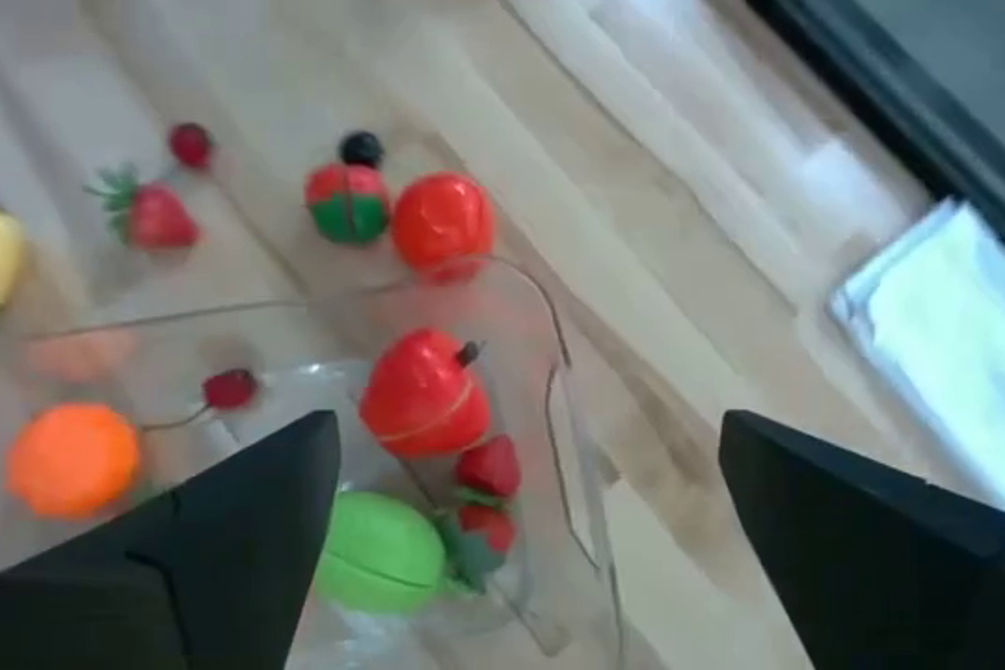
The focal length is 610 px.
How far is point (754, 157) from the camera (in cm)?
37.6
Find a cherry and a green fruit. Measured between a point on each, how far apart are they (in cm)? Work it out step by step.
Cherry: pixel (188, 140), depth ≈ 32.3 cm
Green fruit: pixel (384, 561), depth ≈ 25.9 cm
Difference in the image plane ≈ 23.2 cm
Depth difference = 32.3 − 25.9 = 6.4 cm
Total distance = √(difference in the image plane² + depth difference²) = √(23.2² + 6.4²) = 24.1 cm
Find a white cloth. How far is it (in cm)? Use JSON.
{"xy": [959, 328], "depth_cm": 35.1}
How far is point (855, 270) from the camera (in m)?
0.363
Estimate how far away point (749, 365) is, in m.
0.342
